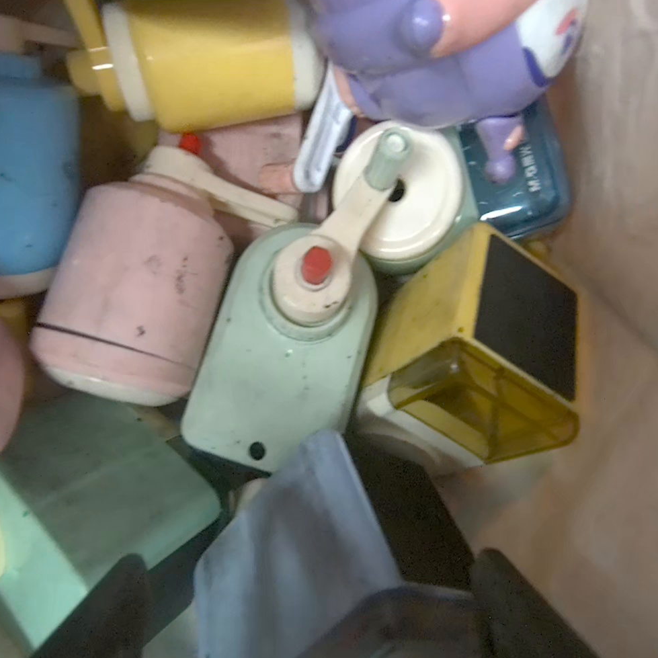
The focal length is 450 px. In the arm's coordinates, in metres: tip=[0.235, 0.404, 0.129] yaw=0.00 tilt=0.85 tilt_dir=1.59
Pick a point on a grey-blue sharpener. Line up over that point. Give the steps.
Grey-blue sharpener: pixel (285, 530)
Spot straight below the gripper: (312, 576)
Error right in the picture: about -0.008 m
Error up in the picture: about 0.009 m
Picture right, in the arm's axes = (cos(yaw), sin(yaw)) = (cos(0.00), sin(0.00)) = (1.000, 0.000)
Picture up, in the arm's axes = (-sin(yaw), cos(yaw)) = (0.000, 1.000)
Move = error right * picture right + error up * picture up = -0.008 * (1.000, 0.000) + 0.009 * (0.000, 1.000) = (-0.008, 0.009) m
Goal = tip + move = (0.235, 0.404) + (-0.008, 0.009) = (0.227, 0.413) m
Distance to move = sqrt((-0.008)^2 + 0.009^2) = 0.012 m
Already lined up (within 0.02 m)? 0.012 < 0.02, so yes
